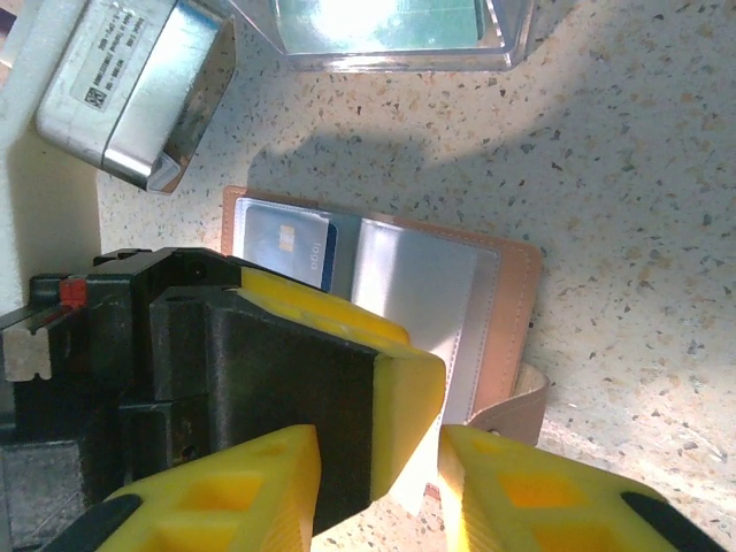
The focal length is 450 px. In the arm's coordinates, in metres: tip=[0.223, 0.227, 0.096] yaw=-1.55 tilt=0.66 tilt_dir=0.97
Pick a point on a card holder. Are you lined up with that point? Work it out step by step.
Card holder: pixel (516, 312)
Spot straight below the gripper: (388, 439)
Error right in the image ≈ 0.005 m
Error up in the image ≈ 0.017 m
Image right, in the arm's axes = (cos(yaw), sin(yaw)) = (cos(-1.55), sin(-1.55)) = (0.021, -1.000)
Image up, in the arm's axes = (-sin(yaw), cos(yaw)) = (1.000, 0.021)
Move = error right × image right + error up × image up = 0.005 × (0.021, -1.000) + 0.017 × (1.000, 0.021) = (0.017, -0.005) m
New position = tip + move = (0.223, 0.227) + (0.017, -0.005) = (0.240, 0.222) m
Distance to move = √(0.017² + (-0.005)²) = 0.018 m
Lined up (within 0.02 m)? 0.018 < 0.02, so yes
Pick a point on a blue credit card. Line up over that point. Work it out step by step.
Blue credit card: pixel (289, 246)
Spot straight below the gripper: (388, 439)
Error right in the image ≈ -0.089 m
Error up in the image ≈ 0.040 m
Image right, in the arm's axes = (cos(yaw), sin(yaw)) = (cos(-1.55), sin(-1.55)) = (0.021, -1.000)
Image up, in the arm's axes = (-sin(yaw), cos(yaw)) = (1.000, 0.021)
Move = error right × image right + error up × image up = -0.089 × (0.021, -1.000) + 0.040 × (1.000, 0.021) = (0.038, 0.090) m
New position = tip + move = (0.223, 0.227) + (0.038, 0.090) = (0.261, 0.317) m
Distance to move = √(0.038² + 0.090²) = 0.098 m
Lined up before moving (within 0.02 m)? 0.098 ≥ 0.02, so no
